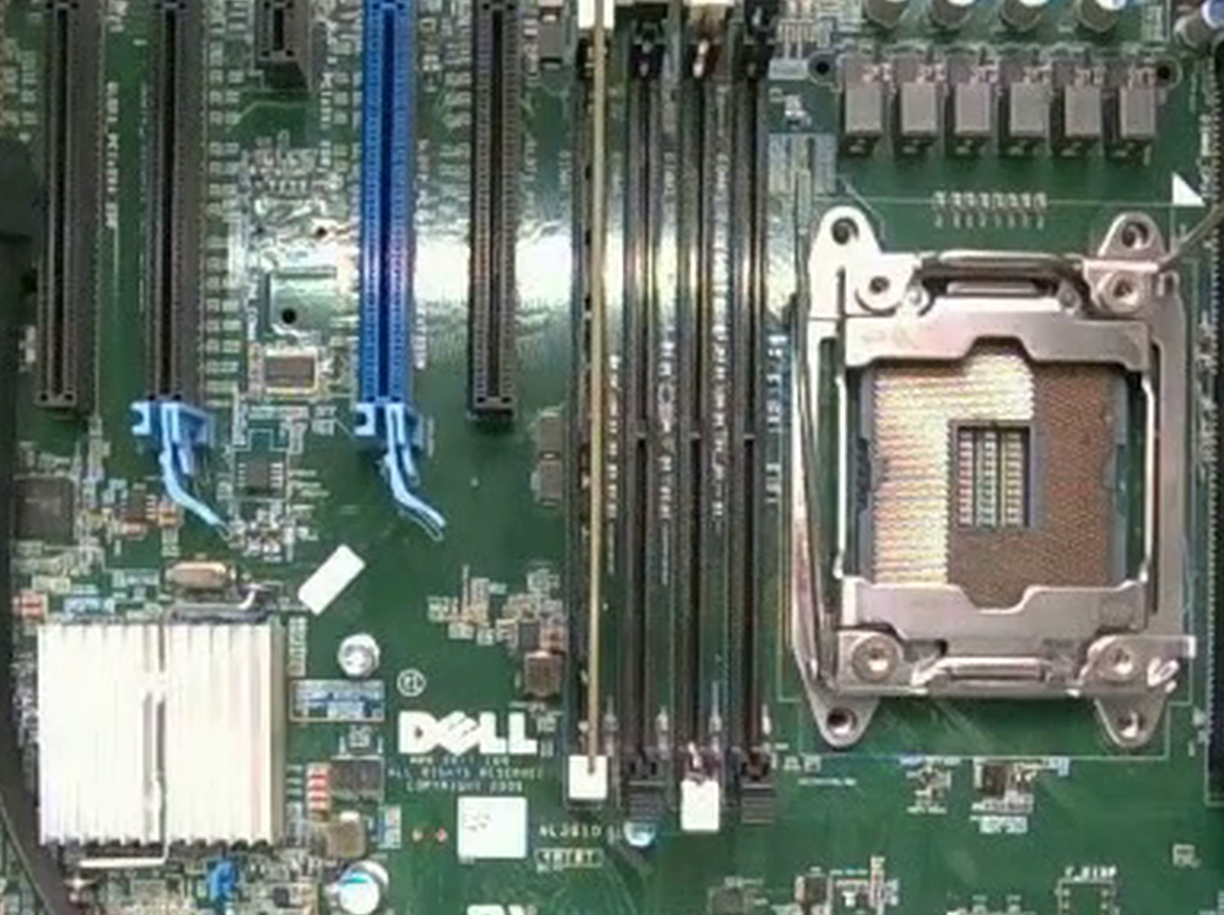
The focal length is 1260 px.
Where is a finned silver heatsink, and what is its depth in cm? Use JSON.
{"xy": [163, 716], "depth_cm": 23.4}
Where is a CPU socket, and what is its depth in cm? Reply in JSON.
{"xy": [990, 455], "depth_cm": 24.0}
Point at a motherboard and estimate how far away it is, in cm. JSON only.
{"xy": [656, 503], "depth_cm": 24.0}
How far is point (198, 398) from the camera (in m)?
0.24
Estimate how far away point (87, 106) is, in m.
0.24
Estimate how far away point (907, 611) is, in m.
0.24
